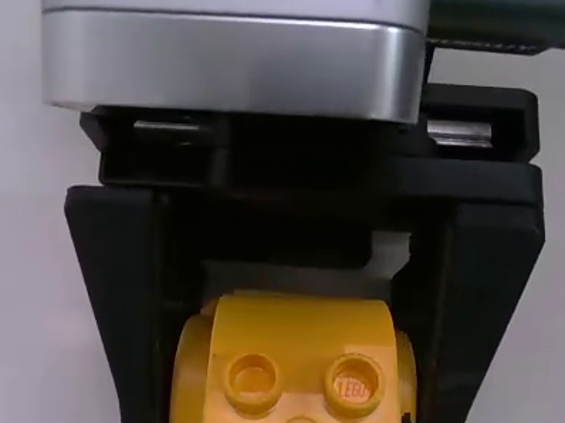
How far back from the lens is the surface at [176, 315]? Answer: approx. 12.2 centimetres
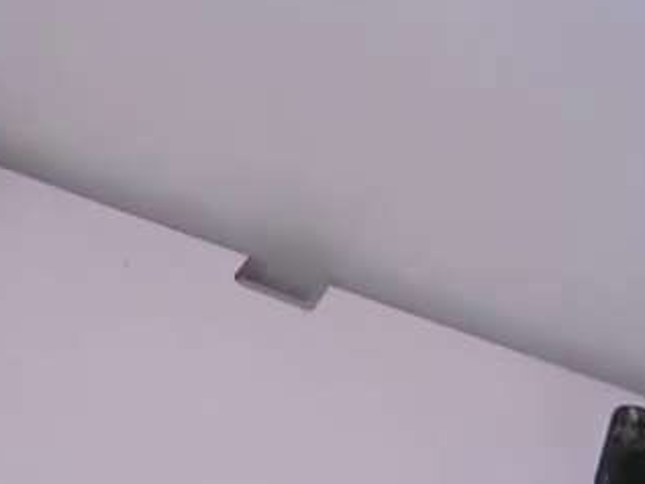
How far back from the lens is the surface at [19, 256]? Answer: approx. 59.1 centimetres
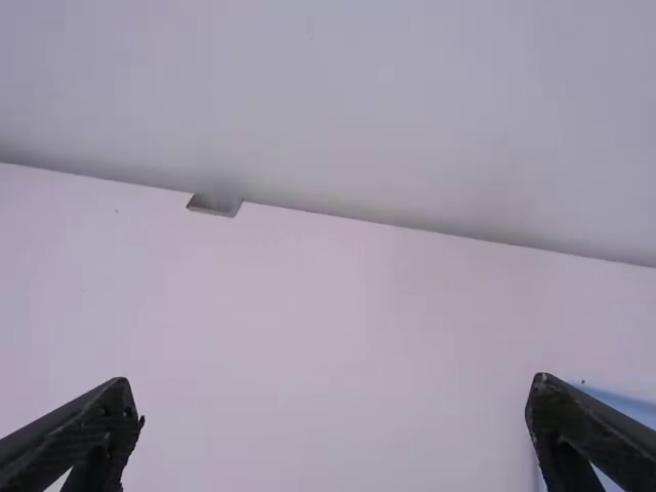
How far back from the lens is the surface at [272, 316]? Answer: approx. 39.4 centimetres
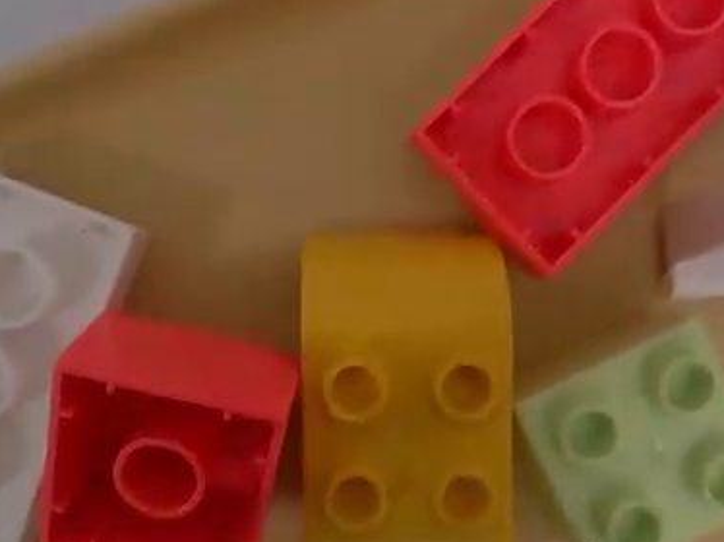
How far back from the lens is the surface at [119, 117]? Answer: approx. 13.3 centimetres
